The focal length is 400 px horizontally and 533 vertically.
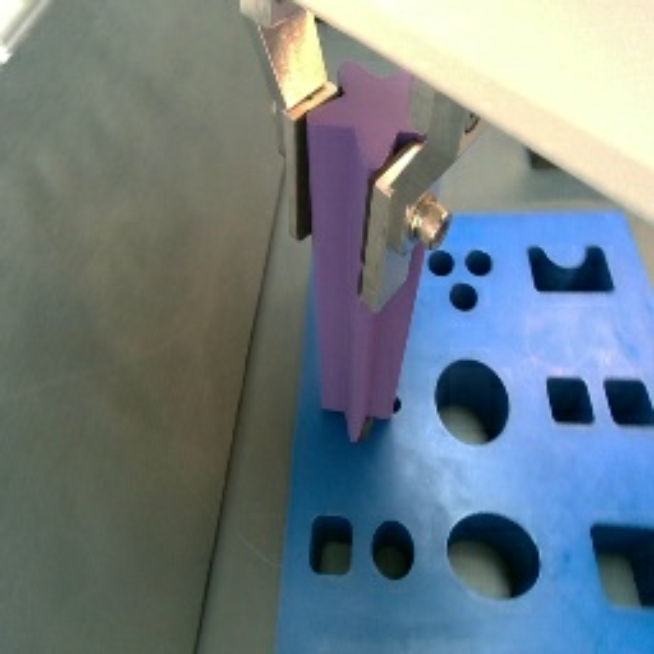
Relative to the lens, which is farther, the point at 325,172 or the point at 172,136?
the point at 172,136

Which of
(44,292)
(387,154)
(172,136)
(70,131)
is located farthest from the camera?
(172,136)

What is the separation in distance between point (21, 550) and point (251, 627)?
131 mm

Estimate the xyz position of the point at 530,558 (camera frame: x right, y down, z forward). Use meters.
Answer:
(0.112, 0.091, 0.211)

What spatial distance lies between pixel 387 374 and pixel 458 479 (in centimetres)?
6.7

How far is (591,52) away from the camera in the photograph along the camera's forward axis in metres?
0.065

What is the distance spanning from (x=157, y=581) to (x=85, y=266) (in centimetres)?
15.3

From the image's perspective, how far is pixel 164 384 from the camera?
0.889ft

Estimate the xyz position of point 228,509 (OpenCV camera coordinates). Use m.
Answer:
(-0.064, 0.095, 0.281)

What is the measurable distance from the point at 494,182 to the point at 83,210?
1.150 feet

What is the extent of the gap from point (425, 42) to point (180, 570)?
0.254 m

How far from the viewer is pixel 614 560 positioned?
22.8 cm

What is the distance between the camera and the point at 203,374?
0.293 m

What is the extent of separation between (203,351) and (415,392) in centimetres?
15.5

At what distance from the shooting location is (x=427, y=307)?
0.273 metres

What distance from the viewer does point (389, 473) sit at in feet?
0.751

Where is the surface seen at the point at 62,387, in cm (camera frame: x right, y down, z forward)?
(-14.7, 2.5, 22.8)

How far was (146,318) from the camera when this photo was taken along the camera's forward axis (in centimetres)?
27.4

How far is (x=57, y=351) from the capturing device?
231 millimetres

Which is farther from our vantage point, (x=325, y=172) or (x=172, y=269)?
(x=172, y=269)

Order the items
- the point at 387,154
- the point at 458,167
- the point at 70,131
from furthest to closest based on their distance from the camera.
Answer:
the point at 458,167, the point at 70,131, the point at 387,154

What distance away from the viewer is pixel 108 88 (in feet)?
0.980

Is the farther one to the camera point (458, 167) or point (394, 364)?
point (458, 167)
